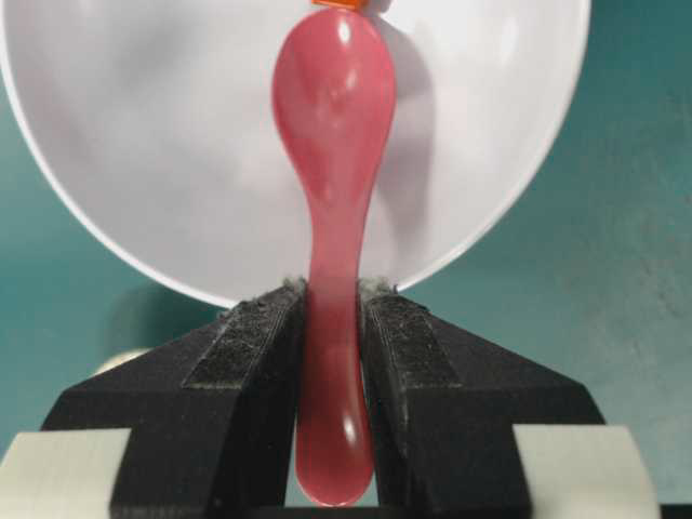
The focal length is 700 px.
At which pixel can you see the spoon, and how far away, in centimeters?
(333, 162), 15.4 centimeters

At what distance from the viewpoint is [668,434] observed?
0.248 meters

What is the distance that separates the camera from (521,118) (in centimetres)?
18.5

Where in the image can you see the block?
[342, 2]

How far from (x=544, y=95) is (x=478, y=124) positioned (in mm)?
26

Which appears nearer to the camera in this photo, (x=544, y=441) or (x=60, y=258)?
(x=544, y=441)

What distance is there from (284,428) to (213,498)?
4.7 cm

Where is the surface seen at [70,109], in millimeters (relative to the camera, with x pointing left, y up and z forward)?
(78, 46, 204)

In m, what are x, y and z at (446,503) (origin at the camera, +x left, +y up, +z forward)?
(-0.011, -0.025, 0.076)

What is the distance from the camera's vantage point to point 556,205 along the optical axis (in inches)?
9.45

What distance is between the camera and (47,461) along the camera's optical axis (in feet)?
0.237

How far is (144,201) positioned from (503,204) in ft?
0.346

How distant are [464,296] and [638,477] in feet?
0.611

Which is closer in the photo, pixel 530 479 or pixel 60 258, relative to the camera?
pixel 530 479

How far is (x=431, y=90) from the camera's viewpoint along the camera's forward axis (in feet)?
0.720

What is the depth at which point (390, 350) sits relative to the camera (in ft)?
0.341

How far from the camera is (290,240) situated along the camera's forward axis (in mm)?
214

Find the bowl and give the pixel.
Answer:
(142, 162)

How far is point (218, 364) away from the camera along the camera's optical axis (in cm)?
9.7
